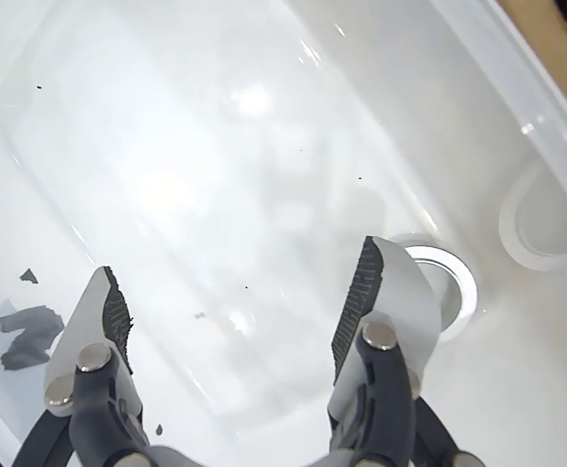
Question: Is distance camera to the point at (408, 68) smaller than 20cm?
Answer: yes

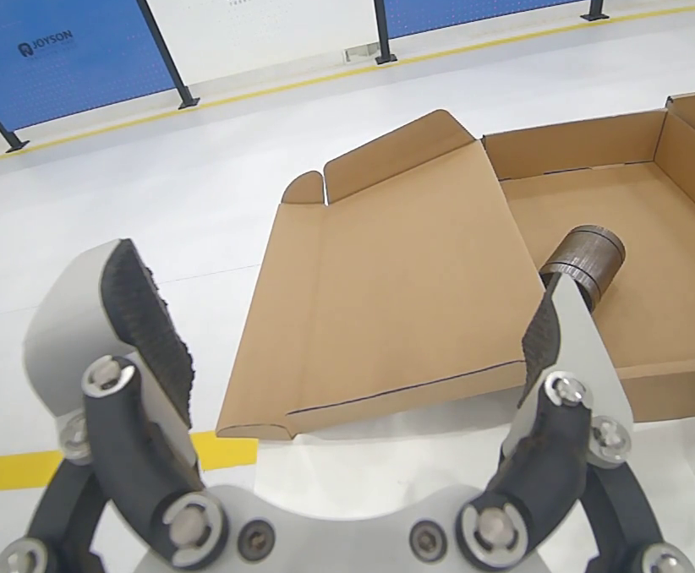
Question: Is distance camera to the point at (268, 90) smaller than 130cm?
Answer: no

